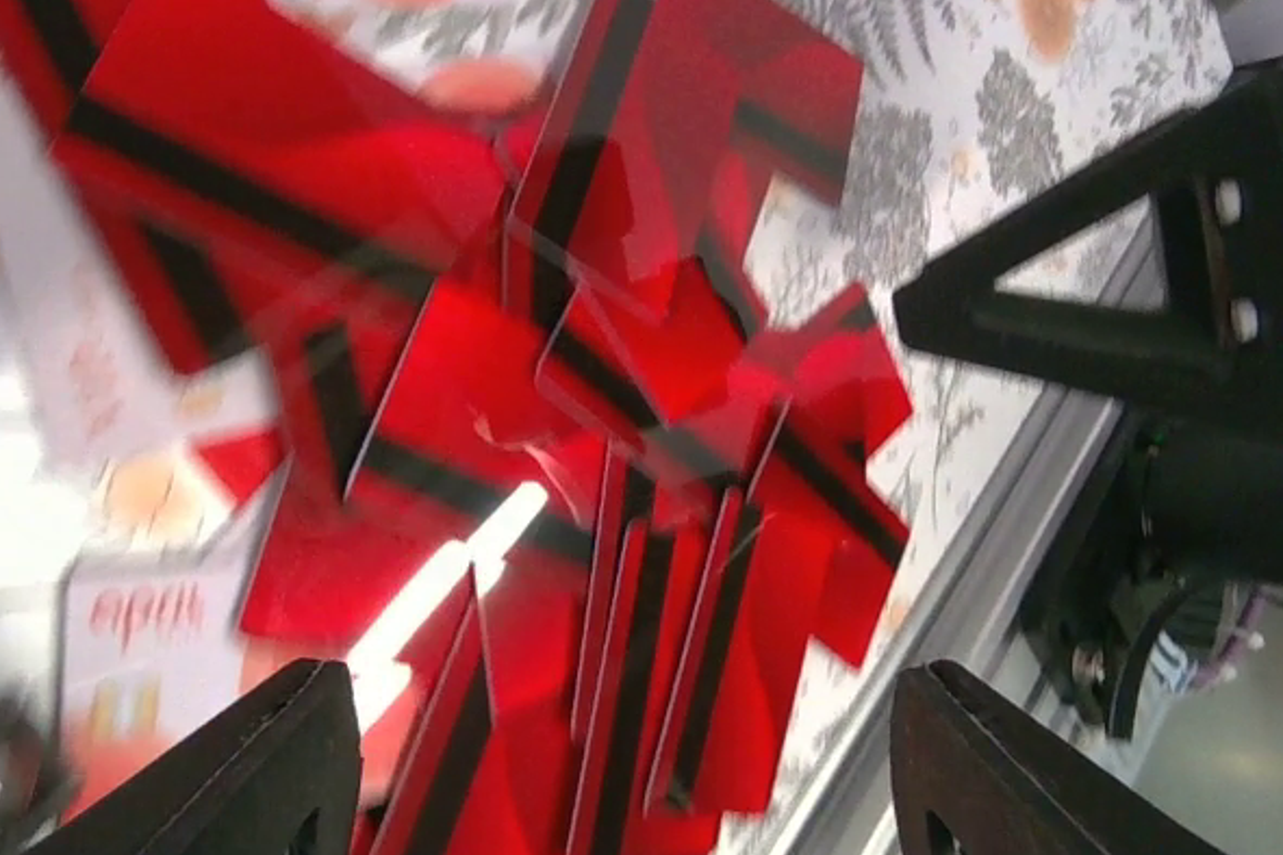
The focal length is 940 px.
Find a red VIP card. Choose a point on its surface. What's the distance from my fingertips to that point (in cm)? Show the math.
Where the fingertips would meet: pixel (630, 712), depth ≈ 9.5 cm
Red VIP card: pixel (771, 554), depth ≈ 27.1 cm
Ahead = object depth - fingertip depth = 27.1 - 9.5 = 17.6 cm
Right of the fingertips ≈ 4.4 cm
Down from the fingertips ≈ 1.8 cm
Straight-line distance = √(ahead² + right² + down²) = √(17.6² + 4.4² + 1.8²) = 18.2 cm
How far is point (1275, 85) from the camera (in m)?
0.15
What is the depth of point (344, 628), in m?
0.20
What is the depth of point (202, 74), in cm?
19.0
